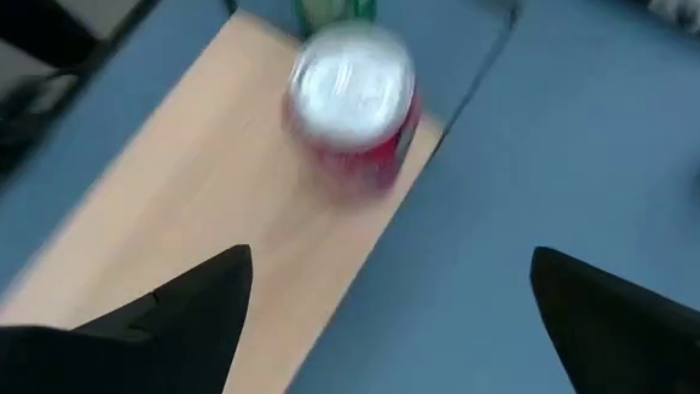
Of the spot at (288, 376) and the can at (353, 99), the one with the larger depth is the spot at (288, 376).
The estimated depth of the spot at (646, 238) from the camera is 12 inches.
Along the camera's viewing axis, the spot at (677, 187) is 13 inches out.
